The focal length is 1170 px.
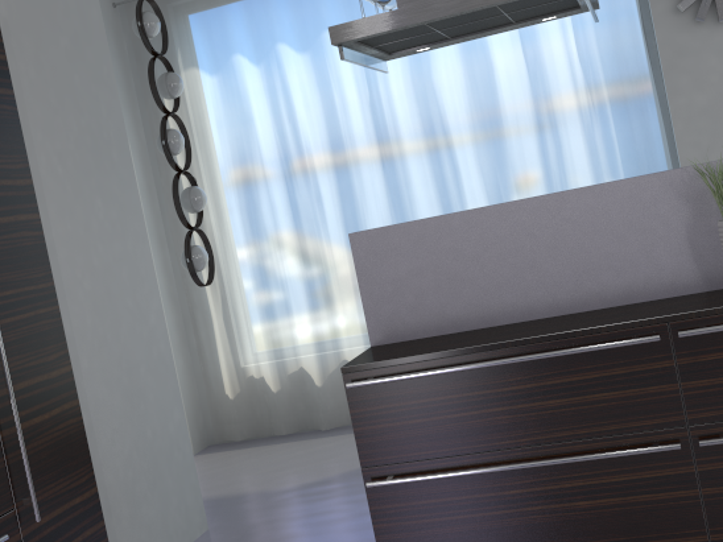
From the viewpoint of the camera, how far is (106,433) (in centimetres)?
486

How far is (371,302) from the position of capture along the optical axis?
4.54 meters

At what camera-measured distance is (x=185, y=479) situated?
218 inches

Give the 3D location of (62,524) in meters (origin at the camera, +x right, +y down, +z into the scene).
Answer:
(-1.11, 0.94, 4.28)

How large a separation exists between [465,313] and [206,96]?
12.4 ft

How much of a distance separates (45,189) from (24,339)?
761mm

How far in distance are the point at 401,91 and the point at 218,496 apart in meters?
2.78

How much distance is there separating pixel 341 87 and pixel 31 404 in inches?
152

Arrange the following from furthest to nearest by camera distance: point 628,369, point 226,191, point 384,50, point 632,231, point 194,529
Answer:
point 226,191 > point 194,529 > point 384,50 > point 632,231 > point 628,369

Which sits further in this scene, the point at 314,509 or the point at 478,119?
the point at 478,119

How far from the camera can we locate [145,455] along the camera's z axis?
5.17 metres

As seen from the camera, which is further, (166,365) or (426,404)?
(166,365)

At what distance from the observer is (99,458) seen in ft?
15.6

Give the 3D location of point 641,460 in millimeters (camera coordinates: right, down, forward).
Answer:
(907, 618, 3887)

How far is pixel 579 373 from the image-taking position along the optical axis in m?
3.91

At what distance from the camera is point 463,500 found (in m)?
4.04

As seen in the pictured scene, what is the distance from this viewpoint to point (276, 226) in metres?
7.70

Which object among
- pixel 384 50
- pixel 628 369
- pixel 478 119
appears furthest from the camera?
pixel 478 119

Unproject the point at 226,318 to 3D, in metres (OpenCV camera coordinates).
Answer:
(-0.91, 0.32, 7.80)

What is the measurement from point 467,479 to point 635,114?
145 inches

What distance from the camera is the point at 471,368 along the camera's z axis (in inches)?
155

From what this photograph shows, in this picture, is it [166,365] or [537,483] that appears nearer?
[537,483]

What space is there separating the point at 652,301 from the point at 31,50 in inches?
106
